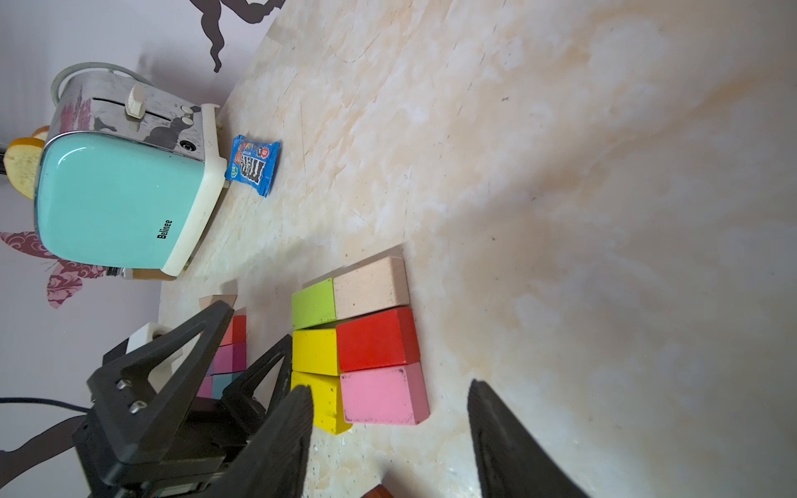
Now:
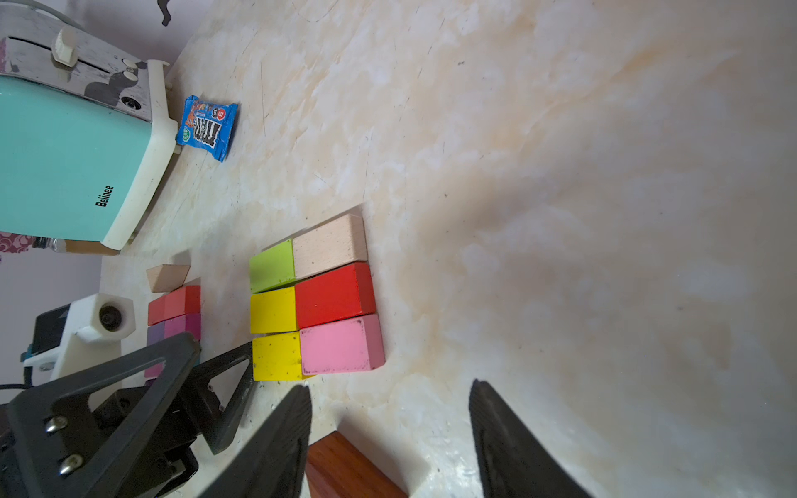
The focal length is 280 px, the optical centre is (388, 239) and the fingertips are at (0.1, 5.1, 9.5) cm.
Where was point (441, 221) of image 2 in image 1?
[489, 267]
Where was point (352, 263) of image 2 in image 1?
[394, 308]
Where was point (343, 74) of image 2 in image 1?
[380, 112]
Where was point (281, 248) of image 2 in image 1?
[322, 286]
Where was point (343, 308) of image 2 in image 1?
[385, 355]
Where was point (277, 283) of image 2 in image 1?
[319, 322]
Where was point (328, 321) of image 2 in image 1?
[369, 367]
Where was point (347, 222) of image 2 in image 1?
[388, 265]
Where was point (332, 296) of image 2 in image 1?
[373, 341]
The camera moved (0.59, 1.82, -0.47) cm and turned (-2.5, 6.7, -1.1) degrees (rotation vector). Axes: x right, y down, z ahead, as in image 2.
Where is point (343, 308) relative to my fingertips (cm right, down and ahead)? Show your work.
In image 1: (385, 355)
Lens distortion: small, but non-square pixels can throw off triangulation
Depth by eye ≈ 17.9 cm
Right of the camera ≈ -2.9 cm
Down from the camera ≈ 4.1 cm
From the fingertips = (right, down, depth) - fingertips = (-2.9, 4.1, 17.9) - (0.1, 5.1, 9.5) = (-3.0, -1.0, 8.4) cm
If I closed now, would that point be between the fingertips? no
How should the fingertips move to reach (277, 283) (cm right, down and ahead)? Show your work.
In image 1: (319, 322)
Lens distortion: small, but non-square pixels can throw off triangulation
Depth by eye ≈ 22.2 cm
Right of the camera ≈ -8.8 cm
Down from the camera ≈ 3.3 cm
From the fingertips = (right, down, depth) - fingertips = (-8.8, 3.3, 22.2) - (0.1, 5.1, 9.5) = (-8.9, -1.8, 12.7) cm
If I closed now, would that point be between the fingertips? no
